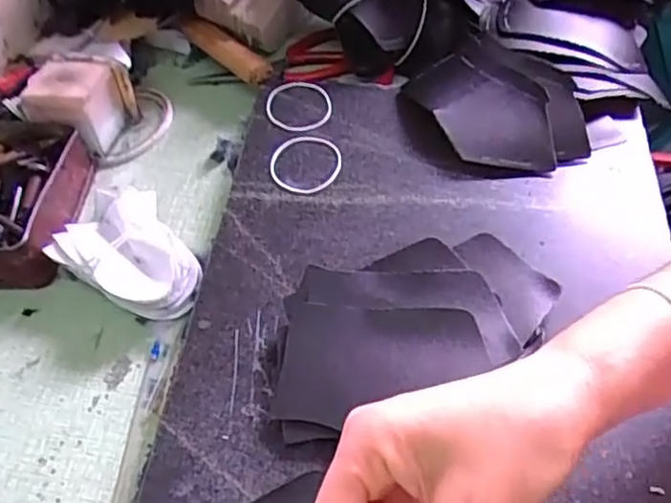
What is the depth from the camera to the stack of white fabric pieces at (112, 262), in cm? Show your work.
Edges: (67, 224), (189, 310)
Actual span across the line of sight ≈ 10.1 cm
Apparent span = √((189 − 67)² + (310 − 224)²) = 149 px
Focal length ≈ 650 px
Distance = focal length × actual span ÷ apparent span = 650 × 10.1 ÷ 149 = 44.1 cm
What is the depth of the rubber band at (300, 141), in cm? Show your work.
Edges: (268, 164), (342, 164)
Actual span across the line of sight ≈ 5.4 cm
Apparent span = 342 − 268 = 74 px
Distance = focal length × actual span ÷ apparent span = 650 × 5.4 ÷ 74 = 47.4 cm
